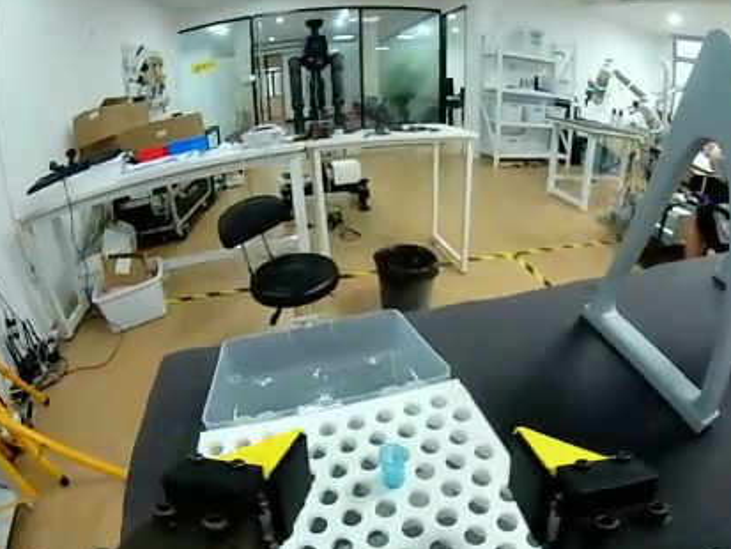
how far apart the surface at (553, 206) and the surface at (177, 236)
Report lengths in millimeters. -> 3091
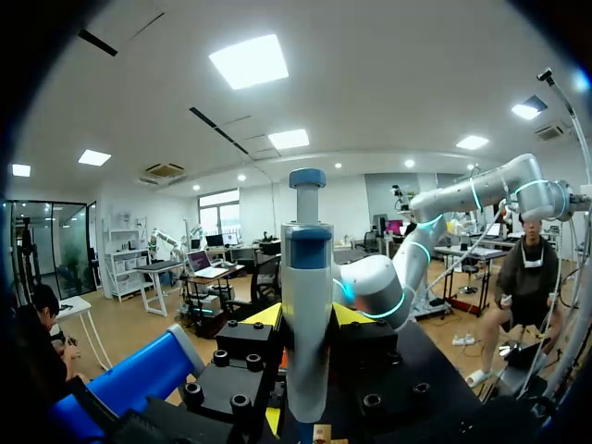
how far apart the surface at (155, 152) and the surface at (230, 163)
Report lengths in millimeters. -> 1664
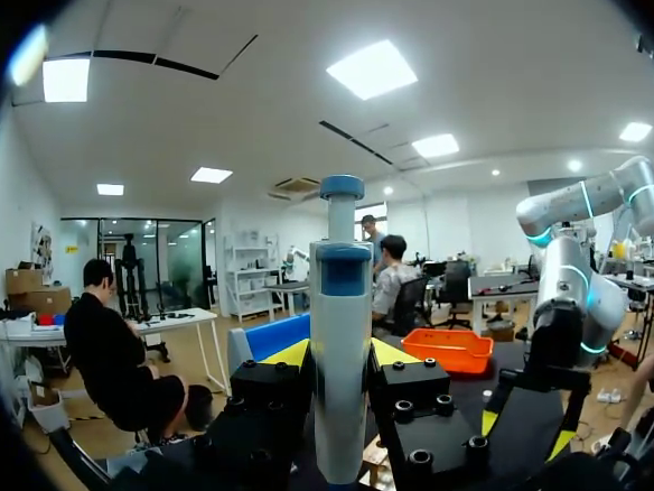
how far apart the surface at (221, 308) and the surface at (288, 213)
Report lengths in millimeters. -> 2839
